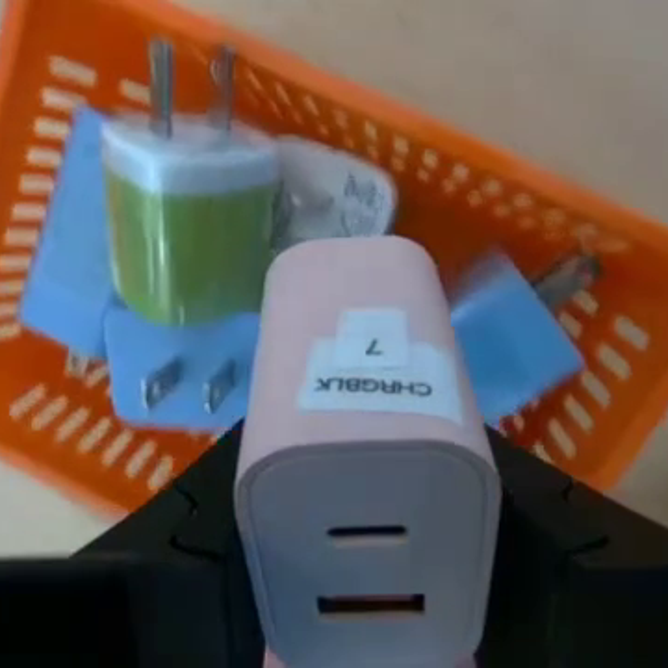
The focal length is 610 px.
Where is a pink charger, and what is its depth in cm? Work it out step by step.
Position in the image: (360, 427)
Edges: (240, 451), (490, 451)
Apparent size = 490 - 240 = 250 px
Actual size ≈ 2.7 cm
Depth = focal length * actual size / apparent size = 610 * 2.7 / 250 = 6.6 cm
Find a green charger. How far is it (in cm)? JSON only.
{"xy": [188, 227], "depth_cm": 11.3}
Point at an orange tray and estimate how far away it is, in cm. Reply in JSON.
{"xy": [17, 325], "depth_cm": 15.4}
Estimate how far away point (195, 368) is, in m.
0.13
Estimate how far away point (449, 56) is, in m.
0.16
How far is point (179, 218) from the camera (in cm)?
11.2
